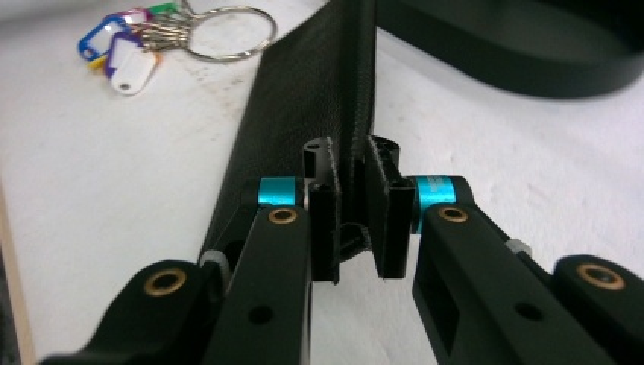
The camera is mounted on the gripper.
Of the spot at pixel (x=491, y=78) and the spot at pixel (x=418, y=213), the one farther from the camera is the spot at pixel (x=491, y=78).
Out of the spot at pixel (x=454, y=242) and the spot at pixel (x=160, y=131), the one further from the camera is the spot at pixel (x=160, y=131).
Taking depth into account, the spot at pixel (x=559, y=241) and the spot at pixel (x=22, y=336) are 25.5 centimeters apart.
Going straight from the spot at pixel (x=20, y=216) to the spot at pixel (x=418, y=213) covers 22.3 centimeters.
Seen from the camera, the spot at pixel (x=22, y=336) lies at a depth of 14.9 centimeters.
The extra depth of the spot at pixel (x=20, y=216) over the spot at pixel (x=559, y=241) is 2.9 centimeters.
